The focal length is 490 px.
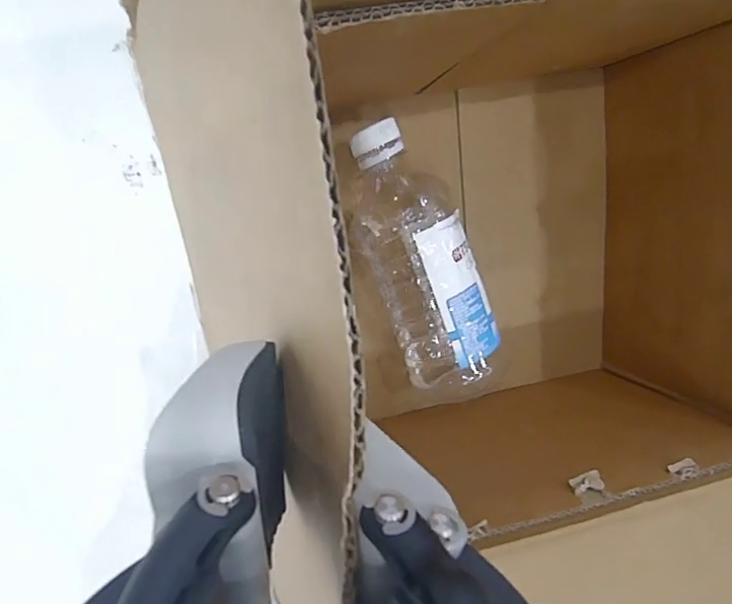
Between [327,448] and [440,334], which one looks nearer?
[327,448]

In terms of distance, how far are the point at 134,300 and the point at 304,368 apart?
0.850ft

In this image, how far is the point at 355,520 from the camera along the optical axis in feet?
0.299

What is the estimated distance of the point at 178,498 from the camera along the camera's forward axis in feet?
0.279

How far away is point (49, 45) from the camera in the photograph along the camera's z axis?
0.288 metres

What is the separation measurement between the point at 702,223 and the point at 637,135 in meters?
0.071

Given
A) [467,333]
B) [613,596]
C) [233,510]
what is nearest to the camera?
[233,510]

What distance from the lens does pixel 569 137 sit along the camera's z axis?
358mm

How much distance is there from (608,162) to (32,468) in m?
0.468

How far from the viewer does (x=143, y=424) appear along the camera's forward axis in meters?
0.336

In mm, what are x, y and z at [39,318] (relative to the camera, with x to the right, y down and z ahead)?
(-222, 8, 307)

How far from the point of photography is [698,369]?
327 millimetres

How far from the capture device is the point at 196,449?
0.296 ft

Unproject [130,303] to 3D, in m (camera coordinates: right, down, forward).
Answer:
(-0.162, -0.001, 0.323)

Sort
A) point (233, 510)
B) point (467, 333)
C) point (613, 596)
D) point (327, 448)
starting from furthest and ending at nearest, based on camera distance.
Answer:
point (467, 333)
point (613, 596)
point (327, 448)
point (233, 510)

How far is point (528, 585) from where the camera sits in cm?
22.5

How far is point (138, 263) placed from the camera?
0.320 m

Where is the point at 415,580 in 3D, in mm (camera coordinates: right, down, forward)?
(9, 47, 76)

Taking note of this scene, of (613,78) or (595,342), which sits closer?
(613,78)

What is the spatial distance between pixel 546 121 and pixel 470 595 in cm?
33.8

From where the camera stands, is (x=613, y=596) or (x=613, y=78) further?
(x=613, y=78)

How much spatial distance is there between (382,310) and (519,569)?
18.3cm

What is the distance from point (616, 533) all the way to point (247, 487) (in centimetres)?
23.4
